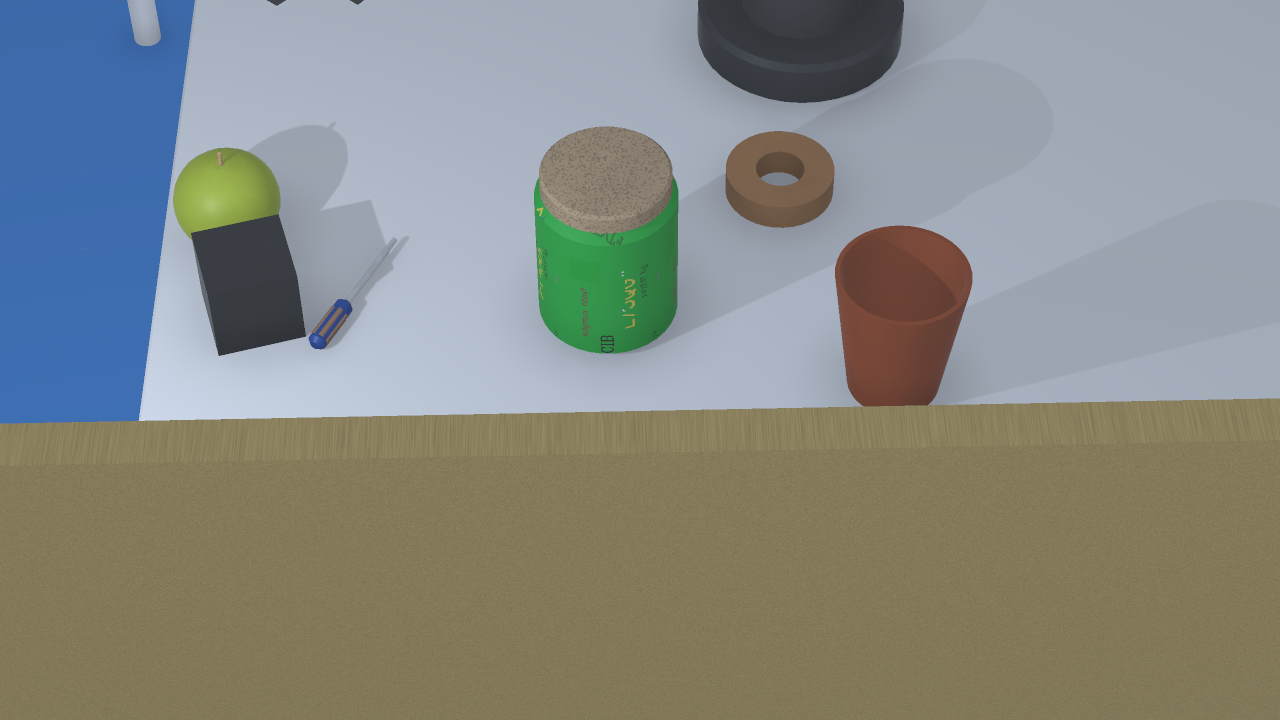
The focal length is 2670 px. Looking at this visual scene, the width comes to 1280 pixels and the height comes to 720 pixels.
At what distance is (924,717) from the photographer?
110.1cm

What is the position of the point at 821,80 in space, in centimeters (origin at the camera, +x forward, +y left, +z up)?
(180.1, -12.2, 18.9)

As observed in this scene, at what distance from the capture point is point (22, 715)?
108.5 centimetres

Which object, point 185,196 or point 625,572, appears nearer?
point 625,572

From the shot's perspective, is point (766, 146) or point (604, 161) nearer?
point (604, 161)

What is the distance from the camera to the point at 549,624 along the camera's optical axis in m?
1.046

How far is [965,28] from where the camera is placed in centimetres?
187.0

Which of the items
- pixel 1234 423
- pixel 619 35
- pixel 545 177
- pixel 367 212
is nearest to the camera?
pixel 1234 423

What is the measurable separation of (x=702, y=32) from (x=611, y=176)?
0.884ft

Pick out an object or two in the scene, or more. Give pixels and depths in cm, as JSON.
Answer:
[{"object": "block", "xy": [249, 284], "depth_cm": 163.3}]

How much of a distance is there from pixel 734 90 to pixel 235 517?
0.898 m

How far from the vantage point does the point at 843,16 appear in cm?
181.0

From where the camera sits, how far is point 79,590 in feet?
3.356

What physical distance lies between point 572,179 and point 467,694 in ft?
1.878

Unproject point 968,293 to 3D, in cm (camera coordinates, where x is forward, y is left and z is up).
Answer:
(157.1, -19.3, 3.9)

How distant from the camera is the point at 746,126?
1805 millimetres

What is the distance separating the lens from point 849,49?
180.4 centimetres

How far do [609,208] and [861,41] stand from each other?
1.017 ft
